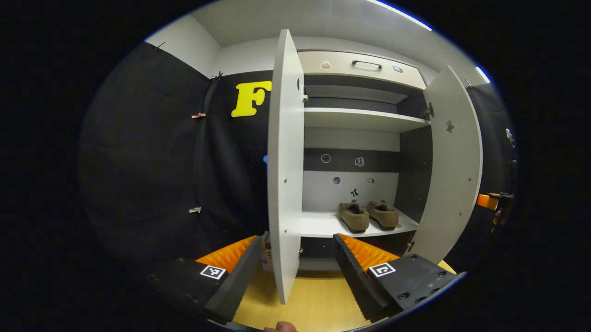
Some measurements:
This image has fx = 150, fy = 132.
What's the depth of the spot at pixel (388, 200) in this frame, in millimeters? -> 666 mm
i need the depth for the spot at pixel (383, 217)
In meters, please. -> 0.428 m
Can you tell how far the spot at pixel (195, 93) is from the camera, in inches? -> 29.9 in
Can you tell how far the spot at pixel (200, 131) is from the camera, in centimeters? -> 87.7 cm
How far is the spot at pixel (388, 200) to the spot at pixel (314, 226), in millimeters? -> 462 mm
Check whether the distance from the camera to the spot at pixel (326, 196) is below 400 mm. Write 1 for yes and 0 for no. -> 0
